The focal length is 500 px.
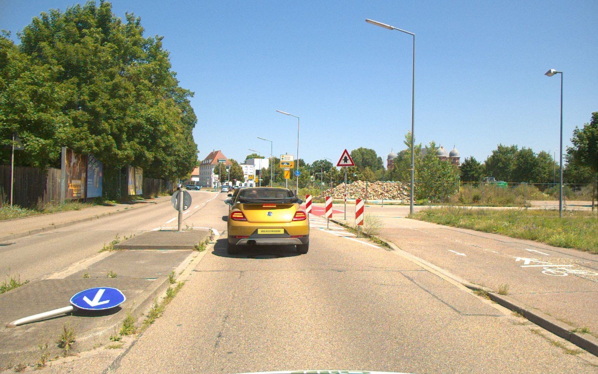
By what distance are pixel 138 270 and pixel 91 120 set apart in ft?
76.7

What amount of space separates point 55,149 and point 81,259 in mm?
14830

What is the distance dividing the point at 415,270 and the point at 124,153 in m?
24.9

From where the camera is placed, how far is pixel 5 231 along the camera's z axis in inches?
600

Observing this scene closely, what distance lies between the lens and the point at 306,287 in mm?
7494

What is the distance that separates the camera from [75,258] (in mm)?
10492

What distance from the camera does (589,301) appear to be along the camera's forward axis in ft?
21.1

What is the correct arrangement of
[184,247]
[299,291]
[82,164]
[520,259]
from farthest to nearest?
1. [82,164]
2. [184,247]
3. [520,259]
4. [299,291]

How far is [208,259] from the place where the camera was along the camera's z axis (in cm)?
1024

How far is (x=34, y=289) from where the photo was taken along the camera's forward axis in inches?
276

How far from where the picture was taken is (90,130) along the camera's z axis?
28.2 metres

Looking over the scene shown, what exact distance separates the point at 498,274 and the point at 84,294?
6439 mm

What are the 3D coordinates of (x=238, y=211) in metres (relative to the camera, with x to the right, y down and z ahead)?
(-1.34, 0.54, 10.30)

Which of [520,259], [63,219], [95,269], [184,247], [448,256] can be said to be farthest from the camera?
[63,219]

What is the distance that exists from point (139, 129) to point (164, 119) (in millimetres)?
2655

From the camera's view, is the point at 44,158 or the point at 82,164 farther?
the point at 82,164

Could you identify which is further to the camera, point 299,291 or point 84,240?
point 84,240

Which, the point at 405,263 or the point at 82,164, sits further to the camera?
the point at 82,164

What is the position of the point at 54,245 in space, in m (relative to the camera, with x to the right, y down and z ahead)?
(-6.30, 1.48, 12.69)

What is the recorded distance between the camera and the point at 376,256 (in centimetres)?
1073

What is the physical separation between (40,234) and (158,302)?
11.4 metres

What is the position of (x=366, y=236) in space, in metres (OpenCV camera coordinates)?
(1.87, 1.51, 15.14)

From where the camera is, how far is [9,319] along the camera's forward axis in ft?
17.2
